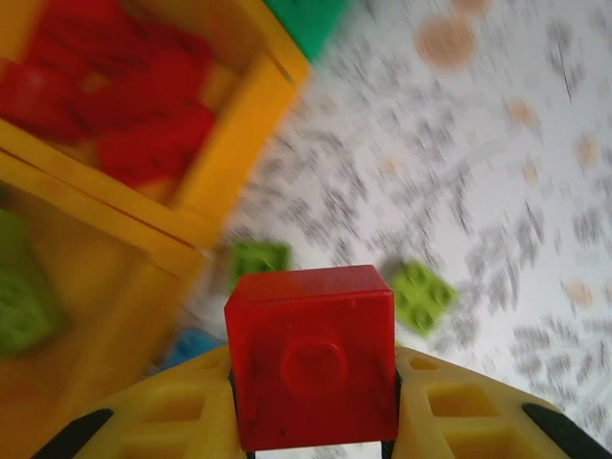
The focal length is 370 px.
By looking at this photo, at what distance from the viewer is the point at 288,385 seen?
7.2 cm

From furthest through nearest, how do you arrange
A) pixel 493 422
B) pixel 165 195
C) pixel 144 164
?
pixel 165 195, pixel 144 164, pixel 493 422

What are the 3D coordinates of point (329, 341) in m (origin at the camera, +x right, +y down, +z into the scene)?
(0.004, 0.022, 0.072)

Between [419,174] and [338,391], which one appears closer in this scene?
[338,391]

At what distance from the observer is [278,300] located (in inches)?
2.84

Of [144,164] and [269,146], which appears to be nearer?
[144,164]

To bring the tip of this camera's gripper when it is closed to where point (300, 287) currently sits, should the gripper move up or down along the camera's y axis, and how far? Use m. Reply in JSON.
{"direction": "up", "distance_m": 0.022}

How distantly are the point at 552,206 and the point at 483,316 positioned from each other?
0.267ft

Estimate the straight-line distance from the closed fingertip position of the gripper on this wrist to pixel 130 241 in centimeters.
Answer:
11.0

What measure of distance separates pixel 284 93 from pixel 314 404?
170 mm

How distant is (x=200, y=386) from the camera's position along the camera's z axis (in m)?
0.071

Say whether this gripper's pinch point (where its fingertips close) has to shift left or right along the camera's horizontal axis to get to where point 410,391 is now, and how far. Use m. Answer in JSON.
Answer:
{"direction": "right", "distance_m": 0.017}

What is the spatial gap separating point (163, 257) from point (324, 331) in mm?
125

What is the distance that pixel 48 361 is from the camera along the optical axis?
0.208 metres

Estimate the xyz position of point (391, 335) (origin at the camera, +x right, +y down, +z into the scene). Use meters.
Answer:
(0.016, 0.021, 0.075)

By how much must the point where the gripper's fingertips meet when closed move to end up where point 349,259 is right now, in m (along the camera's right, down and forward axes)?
(0.022, -0.017, 0.127)

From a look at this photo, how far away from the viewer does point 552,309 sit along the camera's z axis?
21.5 centimetres

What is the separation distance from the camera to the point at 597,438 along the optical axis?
7.96 inches

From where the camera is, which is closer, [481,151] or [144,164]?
[144,164]

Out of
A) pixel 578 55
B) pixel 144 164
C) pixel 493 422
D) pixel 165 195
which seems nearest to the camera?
pixel 493 422

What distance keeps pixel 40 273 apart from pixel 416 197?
226 mm

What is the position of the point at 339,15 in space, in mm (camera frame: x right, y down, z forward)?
(18, -124, 213)

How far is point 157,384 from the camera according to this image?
7.1 cm

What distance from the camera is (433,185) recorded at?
0.228m

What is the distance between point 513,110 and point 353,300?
0.735 ft

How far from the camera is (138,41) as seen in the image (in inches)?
8.63

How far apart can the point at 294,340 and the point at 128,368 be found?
0.144m
